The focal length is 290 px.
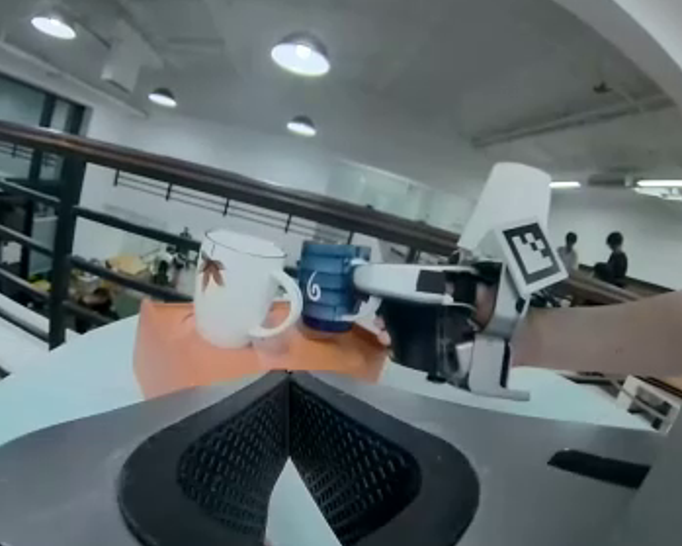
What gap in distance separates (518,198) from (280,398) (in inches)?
21.01

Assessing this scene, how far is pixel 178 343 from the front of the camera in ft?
0.723

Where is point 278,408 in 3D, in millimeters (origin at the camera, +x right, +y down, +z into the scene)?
(-21, 49, 103)

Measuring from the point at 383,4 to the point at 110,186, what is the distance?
20.758ft

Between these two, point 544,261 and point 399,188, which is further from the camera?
point 399,188

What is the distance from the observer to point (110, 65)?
2458 millimetres

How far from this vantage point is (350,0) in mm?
2429

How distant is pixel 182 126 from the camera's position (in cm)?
518.9

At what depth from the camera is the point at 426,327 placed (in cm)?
26.5

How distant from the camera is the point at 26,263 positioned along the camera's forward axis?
3.395m

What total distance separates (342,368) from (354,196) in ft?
21.287

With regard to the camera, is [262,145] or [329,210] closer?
[329,210]

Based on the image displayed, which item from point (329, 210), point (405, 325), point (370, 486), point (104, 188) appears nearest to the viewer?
point (370, 486)

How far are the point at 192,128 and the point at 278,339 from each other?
659.9 centimetres

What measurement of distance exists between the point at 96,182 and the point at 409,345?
7.003m

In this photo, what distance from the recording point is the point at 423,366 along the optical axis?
0.285 metres

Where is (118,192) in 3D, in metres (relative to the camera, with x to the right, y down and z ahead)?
(-4.877, -1.675, 5.196)

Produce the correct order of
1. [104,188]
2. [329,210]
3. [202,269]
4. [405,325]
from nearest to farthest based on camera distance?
[202,269]
[405,325]
[329,210]
[104,188]

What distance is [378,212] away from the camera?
2.779 ft

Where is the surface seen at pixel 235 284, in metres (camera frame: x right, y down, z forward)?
(-0.083, 0.011, 0.225)

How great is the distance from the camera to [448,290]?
9.92 inches

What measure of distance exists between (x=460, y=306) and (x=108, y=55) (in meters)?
4.607

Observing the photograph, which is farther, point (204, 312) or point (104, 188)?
point (104, 188)
